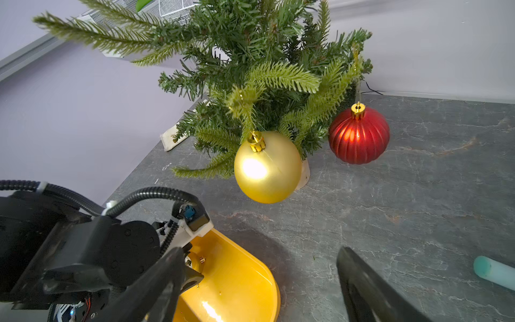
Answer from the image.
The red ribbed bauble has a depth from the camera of 16.8 cm.
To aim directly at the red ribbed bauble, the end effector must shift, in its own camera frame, up.
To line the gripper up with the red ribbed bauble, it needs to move 9.1 cm to the right.
